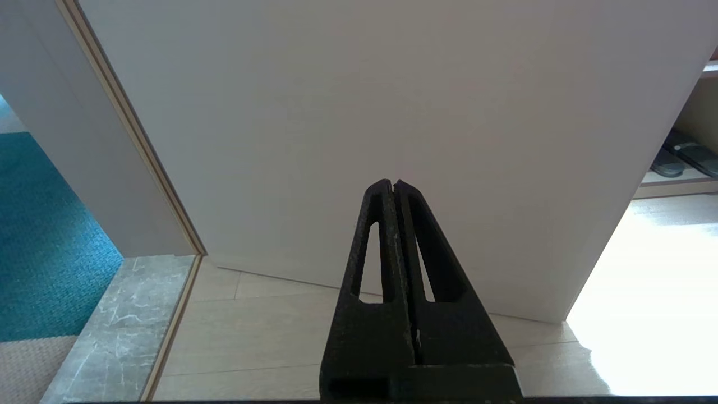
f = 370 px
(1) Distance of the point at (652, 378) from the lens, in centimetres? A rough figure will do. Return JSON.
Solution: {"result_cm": 76}
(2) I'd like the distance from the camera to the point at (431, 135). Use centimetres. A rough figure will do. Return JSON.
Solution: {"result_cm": 60}
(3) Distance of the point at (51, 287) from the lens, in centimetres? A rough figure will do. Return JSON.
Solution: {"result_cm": 103}
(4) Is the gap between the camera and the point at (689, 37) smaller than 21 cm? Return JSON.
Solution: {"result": false}
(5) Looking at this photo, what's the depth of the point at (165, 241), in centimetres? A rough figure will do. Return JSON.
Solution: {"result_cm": 102}
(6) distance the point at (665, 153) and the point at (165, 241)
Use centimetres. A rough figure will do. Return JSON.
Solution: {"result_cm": 156}
